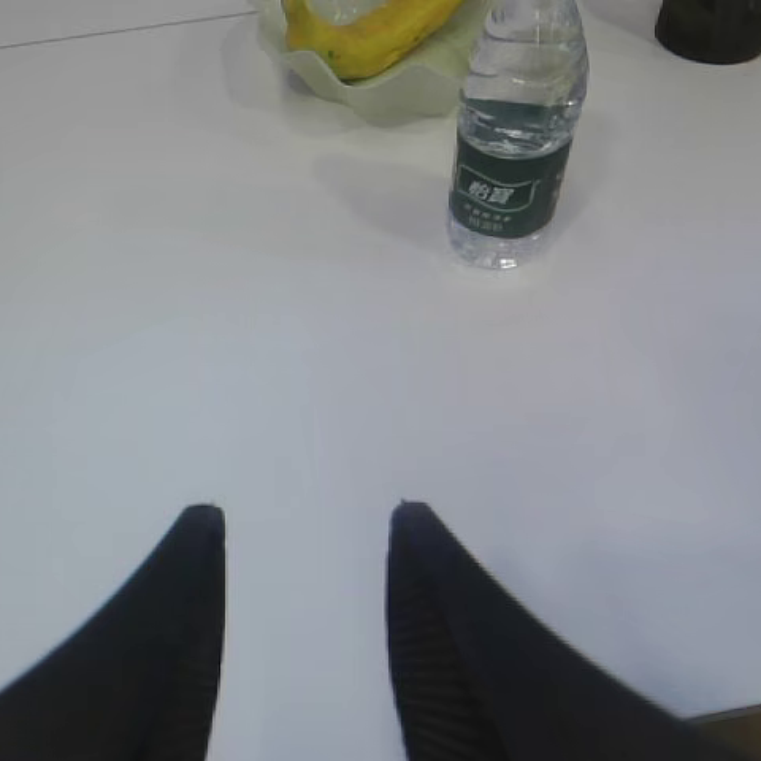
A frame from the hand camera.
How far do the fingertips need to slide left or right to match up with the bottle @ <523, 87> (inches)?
right 4.1 in

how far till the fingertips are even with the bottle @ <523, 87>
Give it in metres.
0.288 m

